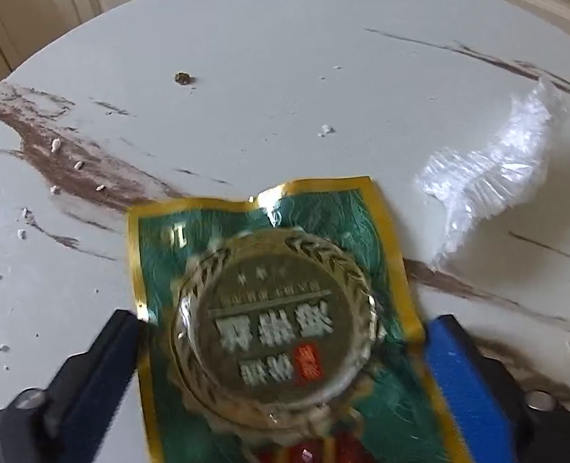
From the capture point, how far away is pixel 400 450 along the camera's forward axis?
0.346 feet

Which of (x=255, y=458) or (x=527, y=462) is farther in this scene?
(x=255, y=458)

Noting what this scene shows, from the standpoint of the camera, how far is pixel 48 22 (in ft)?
2.466

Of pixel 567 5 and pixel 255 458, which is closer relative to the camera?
pixel 255 458

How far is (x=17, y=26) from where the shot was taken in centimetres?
77.7

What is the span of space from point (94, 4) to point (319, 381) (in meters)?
0.899

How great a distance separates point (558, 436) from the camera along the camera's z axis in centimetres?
6.3

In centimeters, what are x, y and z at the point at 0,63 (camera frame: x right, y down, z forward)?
(-89.1, -51.6, 92.2)

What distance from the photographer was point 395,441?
107mm

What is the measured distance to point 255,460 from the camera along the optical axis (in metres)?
0.105

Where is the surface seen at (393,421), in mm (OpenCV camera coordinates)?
(33, 59, 110)

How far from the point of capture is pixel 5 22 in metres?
0.769

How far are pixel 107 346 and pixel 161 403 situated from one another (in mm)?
25

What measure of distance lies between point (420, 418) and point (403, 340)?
0.026m

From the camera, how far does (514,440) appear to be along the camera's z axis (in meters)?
0.068

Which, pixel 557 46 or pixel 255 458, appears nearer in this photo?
pixel 255 458

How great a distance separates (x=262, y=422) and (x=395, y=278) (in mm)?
62
